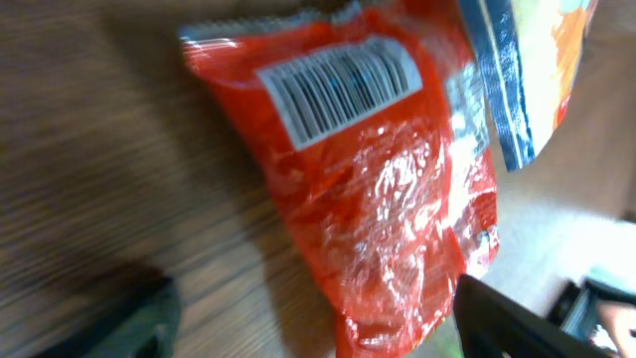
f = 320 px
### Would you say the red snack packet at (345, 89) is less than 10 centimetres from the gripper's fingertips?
Yes

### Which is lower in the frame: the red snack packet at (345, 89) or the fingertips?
The fingertips

